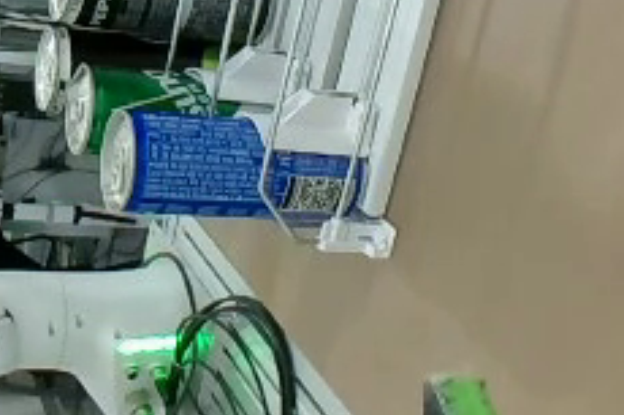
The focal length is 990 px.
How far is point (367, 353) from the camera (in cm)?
52.8
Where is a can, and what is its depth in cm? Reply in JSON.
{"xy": [90, 99], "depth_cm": 54.5}
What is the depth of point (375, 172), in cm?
51.9
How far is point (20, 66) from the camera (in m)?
2.991
